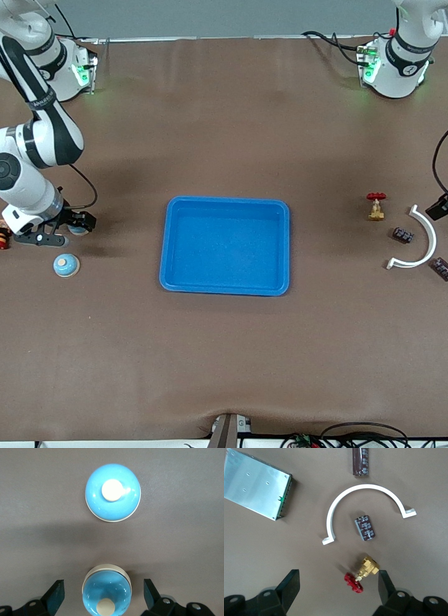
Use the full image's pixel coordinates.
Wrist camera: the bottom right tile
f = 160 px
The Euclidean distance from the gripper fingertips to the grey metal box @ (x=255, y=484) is 26.0 cm.
